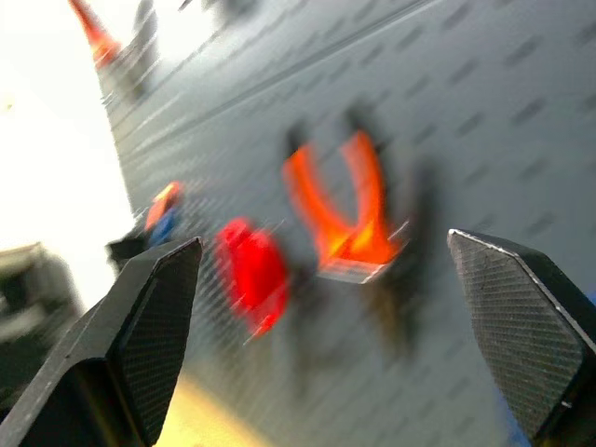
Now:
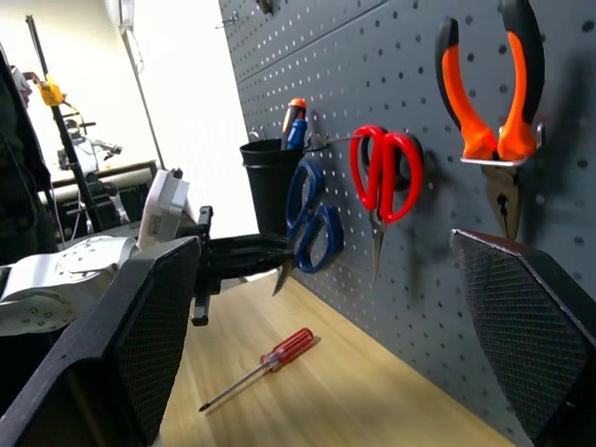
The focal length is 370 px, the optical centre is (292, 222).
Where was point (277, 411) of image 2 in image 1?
out of view
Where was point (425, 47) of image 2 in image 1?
[284, 143]
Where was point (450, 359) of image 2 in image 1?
out of view
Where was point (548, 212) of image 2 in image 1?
[419, 324]
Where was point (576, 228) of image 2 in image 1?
[446, 340]
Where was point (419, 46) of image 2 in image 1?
[279, 141]
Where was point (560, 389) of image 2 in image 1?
on the gripper
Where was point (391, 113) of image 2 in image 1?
[260, 206]
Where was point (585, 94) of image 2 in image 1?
[431, 202]
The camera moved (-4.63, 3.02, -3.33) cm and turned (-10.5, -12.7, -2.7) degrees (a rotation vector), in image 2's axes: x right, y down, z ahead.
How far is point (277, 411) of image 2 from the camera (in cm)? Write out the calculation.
Match in image 1: out of view, so can't triangulate
Depth: about 42.8 cm
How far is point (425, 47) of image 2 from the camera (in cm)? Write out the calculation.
Match in image 1: (284, 143)
Lens distortion: small
Without the rotation = (284, 143) rotated by (10.5, 12.7, 2.7) degrees = (375, 67)
Shift in x = 375 - 425 = -50 px
Pixels from centre = 375 - 292 = 83 px
Depth = (focal length * move right - pixels from centre * move ahead) / shift = (370 * (-4.63) - 83 * (-3.33)) / (-50) = (-1713.1 - (-276.39)) / (-50) = -1436.71 / (-50) = 28.7 cm
